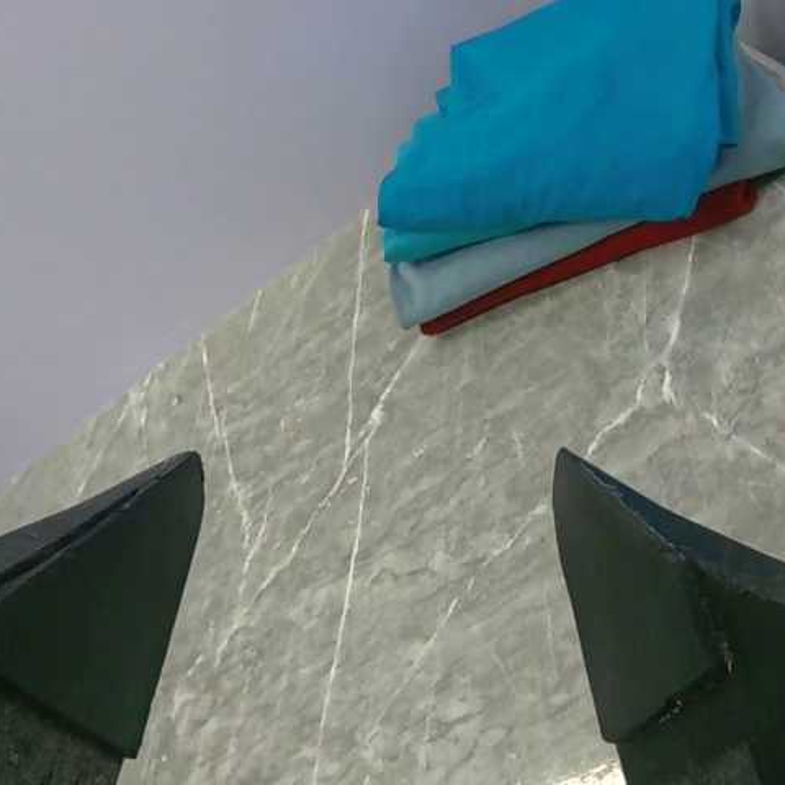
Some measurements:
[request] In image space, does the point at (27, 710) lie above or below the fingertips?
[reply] below
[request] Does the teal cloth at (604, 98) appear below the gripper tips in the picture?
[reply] no
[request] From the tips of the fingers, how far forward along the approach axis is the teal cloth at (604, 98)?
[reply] approx. 11.7 inches
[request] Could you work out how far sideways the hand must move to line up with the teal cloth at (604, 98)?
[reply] 5.0 inches right
